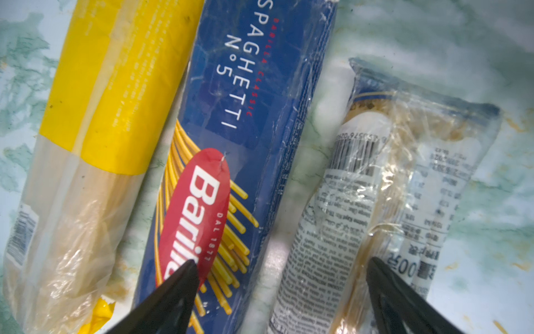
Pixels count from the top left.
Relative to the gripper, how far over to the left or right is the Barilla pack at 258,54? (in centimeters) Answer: 1.0 cm left.
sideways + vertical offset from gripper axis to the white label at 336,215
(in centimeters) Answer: 3.2 cm right and 2.1 cm up.
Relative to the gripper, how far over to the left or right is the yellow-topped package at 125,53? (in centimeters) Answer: 9.6 cm left.
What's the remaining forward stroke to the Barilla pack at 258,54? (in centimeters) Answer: ~5.4 cm.
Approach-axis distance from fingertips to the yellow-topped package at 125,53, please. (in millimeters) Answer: ~71 mm.
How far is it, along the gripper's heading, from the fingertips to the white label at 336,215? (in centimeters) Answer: ~1.6 cm.
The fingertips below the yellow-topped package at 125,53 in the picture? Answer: Yes.
